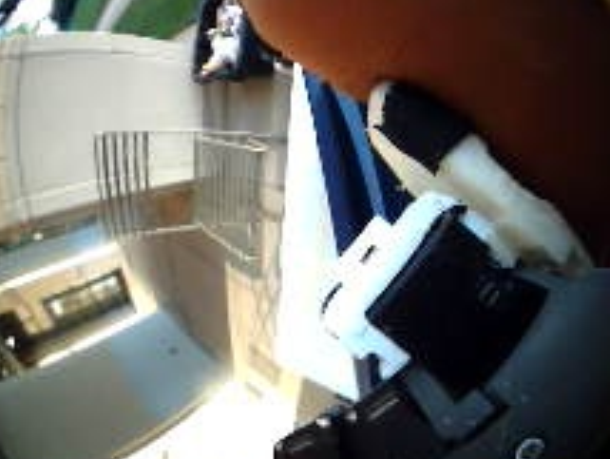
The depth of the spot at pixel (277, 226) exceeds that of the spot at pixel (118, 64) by 0.7 m.
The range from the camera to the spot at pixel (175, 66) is 0.8 m.
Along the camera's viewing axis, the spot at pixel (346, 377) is 0.3 m out.
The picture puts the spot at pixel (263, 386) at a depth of 2.4 m.
